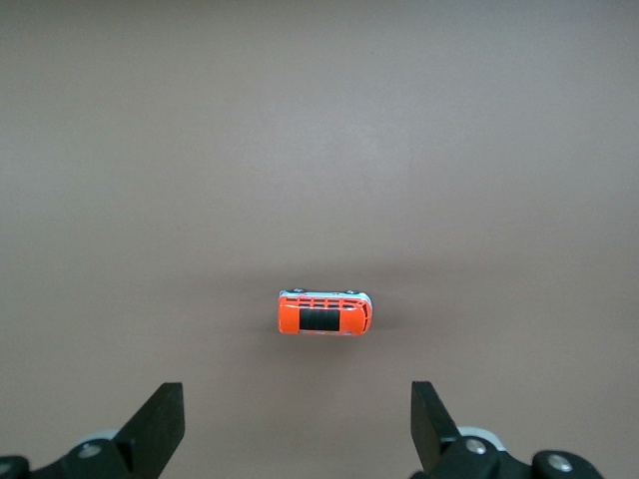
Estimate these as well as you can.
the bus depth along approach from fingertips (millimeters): 313
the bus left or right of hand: right
